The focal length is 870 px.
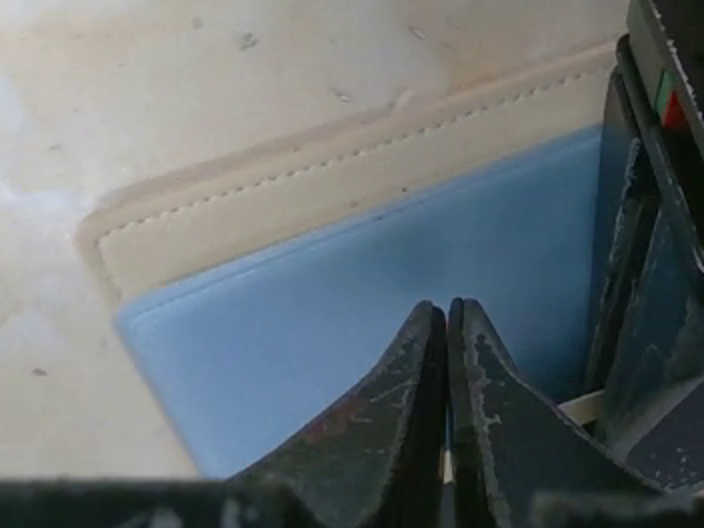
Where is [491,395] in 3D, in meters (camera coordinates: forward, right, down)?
(0.099, 0.016, 0.015)

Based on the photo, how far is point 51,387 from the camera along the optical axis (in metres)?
0.170

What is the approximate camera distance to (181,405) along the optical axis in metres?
0.171

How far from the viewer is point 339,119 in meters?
0.154

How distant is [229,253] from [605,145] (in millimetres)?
71

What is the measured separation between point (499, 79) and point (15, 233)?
0.089 meters

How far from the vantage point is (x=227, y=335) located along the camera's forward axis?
0.545ft

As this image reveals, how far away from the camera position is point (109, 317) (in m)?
0.165

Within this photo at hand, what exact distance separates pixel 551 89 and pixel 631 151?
30 millimetres

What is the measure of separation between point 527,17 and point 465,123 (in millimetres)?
22

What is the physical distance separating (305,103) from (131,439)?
73 millimetres

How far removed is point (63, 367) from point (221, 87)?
0.197 feet

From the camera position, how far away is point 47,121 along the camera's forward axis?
0.153 meters

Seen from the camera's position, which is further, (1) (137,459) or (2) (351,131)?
(1) (137,459)

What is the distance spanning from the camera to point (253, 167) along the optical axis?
15.7cm

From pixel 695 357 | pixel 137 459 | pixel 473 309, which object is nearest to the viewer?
pixel 695 357

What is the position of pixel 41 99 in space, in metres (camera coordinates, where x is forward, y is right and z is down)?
(0.151, -0.052, -0.028)

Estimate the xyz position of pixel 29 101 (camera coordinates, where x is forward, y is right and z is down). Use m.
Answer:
(0.152, -0.054, -0.028)

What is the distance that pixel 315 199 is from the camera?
0.159 m

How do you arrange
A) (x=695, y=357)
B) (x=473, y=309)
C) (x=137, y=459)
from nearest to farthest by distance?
(x=695, y=357) → (x=473, y=309) → (x=137, y=459)

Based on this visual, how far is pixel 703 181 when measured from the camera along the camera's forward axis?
10.3cm

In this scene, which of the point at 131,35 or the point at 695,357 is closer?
the point at 695,357
